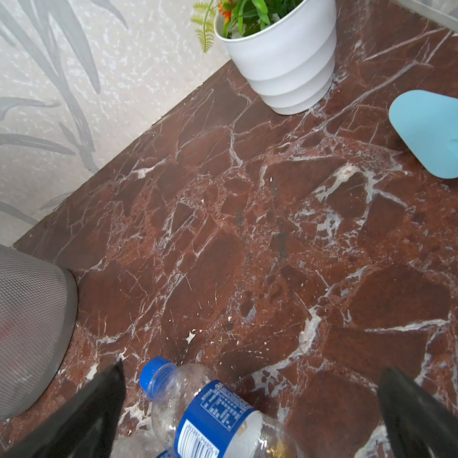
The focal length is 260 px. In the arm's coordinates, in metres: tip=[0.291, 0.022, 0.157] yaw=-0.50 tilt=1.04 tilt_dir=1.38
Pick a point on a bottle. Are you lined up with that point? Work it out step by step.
Bottle: at (207, 423)
Where the gripper would land if lowered straight down: (330, 377)
Offset right in the picture ≈ -0.079 m
Offset up in the picture ≈ -0.026 m
Picture right, in the arm's axes = (cos(yaw), sin(yaw)) = (cos(-0.50), sin(-0.50)) = (0.878, -0.479)
Picture up, in the arm's axes = (-sin(yaw), cos(yaw)) = (0.479, 0.878)
Move = offset right · picture right + offset up · picture up = -0.079 · (0.878, -0.479) + (-0.026) · (0.479, 0.878) = (-0.082, 0.015) m
Target = tip + move = (0.291, 0.022) + (-0.082, 0.015) = (0.209, 0.037) m
Distance to move = √((-0.082)² + 0.015²) = 0.083 m
Lined up (within 0.02 m)? 0.083 ≥ 0.02, so no
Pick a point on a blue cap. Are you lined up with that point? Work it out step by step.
Blue cap: at (159, 363)
Where the gripper would land if lowered straight down: (330, 377)
Offset right in the picture ≈ -0.148 m
Offset up in the picture ≈ 0.014 m
Picture right, in the arm's axes = (cos(yaw), sin(yaw)) = (cos(-0.50), sin(-0.50)) = (0.878, -0.479)
Picture up, in the arm's axes = (-sin(yaw), cos(yaw)) = (0.479, 0.878)
Move = offset right · picture right + offset up · picture up = -0.148 · (0.878, -0.479) + 0.014 · (0.479, 0.878) = (-0.123, 0.083) m
Target = tip + move = (0.291, 0.022) + (-0.123, 0.083) = (0.168, 0.105) m
Distance to move = √((-0.123)² + 0.083²) = 0.148 m
Lined up (within 0.02 m)? 0.148 ≥ 0.02, so no
